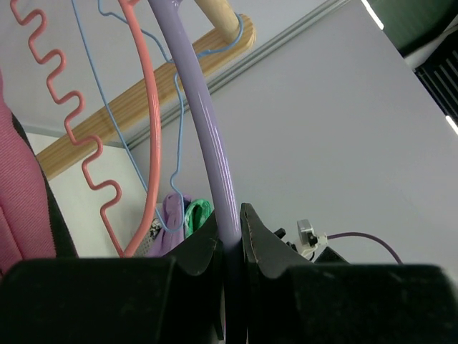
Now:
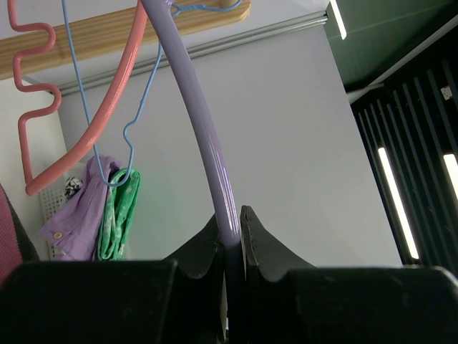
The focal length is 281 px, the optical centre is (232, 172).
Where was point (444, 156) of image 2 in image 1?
out of view
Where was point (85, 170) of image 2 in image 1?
[162, 210]
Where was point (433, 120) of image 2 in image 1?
out of view
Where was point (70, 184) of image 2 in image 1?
[152, 226]
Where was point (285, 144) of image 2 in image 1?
[347, 136]
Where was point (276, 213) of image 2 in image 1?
[355, 210]
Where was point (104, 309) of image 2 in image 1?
on the gripper
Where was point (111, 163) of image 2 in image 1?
[183, 198]
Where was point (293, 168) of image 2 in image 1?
[361, 158]
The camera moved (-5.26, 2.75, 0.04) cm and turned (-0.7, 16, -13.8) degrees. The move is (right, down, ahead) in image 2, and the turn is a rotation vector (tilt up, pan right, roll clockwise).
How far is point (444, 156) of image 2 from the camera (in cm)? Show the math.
Match in image 1: out of view, so can't triangulate
Estimated depth ≈ 208.2 cm
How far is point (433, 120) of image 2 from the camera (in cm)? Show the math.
Match in image 1: out of view, so can't triangulate
Estimated depth ≈ 209.6 cm
